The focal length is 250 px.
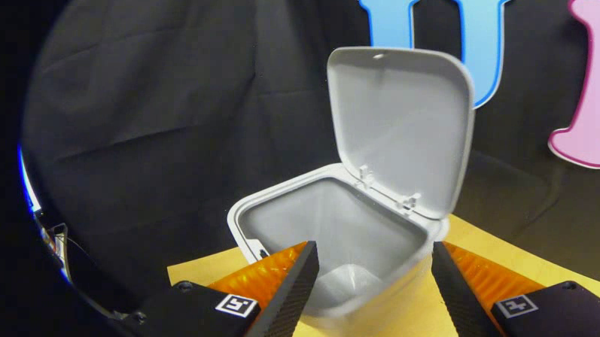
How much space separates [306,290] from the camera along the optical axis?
0.393ft

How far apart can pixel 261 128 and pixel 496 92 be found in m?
0.546

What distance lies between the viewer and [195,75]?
24.92 inches

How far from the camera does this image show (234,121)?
643 millimetres

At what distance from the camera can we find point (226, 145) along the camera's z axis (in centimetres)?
69.9

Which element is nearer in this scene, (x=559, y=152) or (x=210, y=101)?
(x=559, y=152)

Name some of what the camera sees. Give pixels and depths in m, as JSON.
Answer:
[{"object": "grey garbage bin", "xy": [345, 250], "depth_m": 0.454}]

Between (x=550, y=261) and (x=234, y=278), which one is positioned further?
(x=550, y=261)

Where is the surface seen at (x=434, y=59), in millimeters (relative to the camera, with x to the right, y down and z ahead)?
(105, -102, 155)

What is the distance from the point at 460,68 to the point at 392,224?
0.789ft

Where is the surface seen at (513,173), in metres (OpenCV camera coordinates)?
(0.377, 0.019, 0.311)

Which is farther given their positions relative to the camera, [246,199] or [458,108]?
[246,199]

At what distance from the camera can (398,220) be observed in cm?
27.9

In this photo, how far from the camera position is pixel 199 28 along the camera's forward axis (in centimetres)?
55.7

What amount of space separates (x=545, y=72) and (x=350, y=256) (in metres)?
0.524

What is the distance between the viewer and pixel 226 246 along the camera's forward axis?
918 millimetres

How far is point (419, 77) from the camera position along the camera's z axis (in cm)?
17.9

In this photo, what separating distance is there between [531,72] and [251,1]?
0.624m
